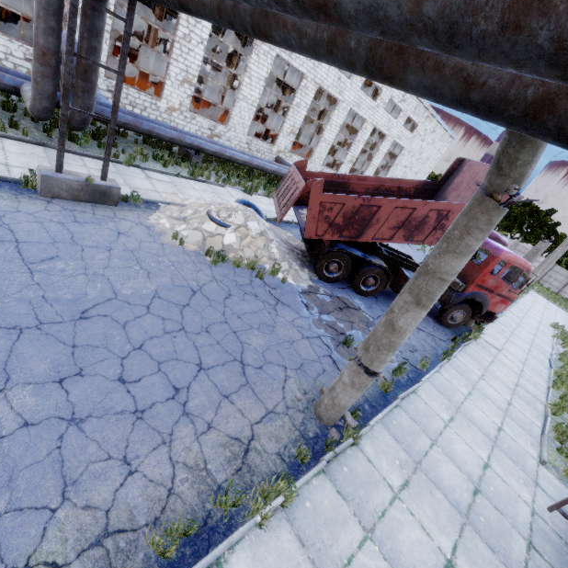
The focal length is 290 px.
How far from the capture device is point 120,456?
3676mm

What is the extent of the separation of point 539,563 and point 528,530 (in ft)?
1.80

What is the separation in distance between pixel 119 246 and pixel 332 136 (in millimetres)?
23859

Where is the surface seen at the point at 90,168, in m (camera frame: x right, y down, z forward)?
(-6.45, -3.84, 9.69)

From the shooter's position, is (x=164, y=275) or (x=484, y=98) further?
(x=164, y=275)

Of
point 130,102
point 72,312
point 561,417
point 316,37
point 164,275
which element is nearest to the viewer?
point 316,37

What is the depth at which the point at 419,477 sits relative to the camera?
552 centimetres

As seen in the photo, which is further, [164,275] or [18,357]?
[164,275]

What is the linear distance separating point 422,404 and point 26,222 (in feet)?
32.9

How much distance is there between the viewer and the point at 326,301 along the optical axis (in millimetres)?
9451

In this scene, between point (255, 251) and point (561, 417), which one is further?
point (561, 417)

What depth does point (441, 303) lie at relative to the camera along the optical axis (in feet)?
38.9

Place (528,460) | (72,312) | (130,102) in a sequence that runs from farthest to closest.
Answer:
1. (130,102)
2. (528,460)
3. (72,312)

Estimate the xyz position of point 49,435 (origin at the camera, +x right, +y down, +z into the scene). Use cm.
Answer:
(-281, 181, 352)

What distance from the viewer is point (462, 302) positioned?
38.9 feet

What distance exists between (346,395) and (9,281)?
6.06 m

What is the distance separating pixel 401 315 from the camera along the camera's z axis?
4151 mm

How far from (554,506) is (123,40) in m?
13.7

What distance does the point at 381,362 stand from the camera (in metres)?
4.63

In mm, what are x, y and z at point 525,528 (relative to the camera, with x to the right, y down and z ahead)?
(4578, 4629, 5685)

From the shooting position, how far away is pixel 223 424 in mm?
4625

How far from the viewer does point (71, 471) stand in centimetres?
334

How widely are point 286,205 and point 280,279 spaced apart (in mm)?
2363
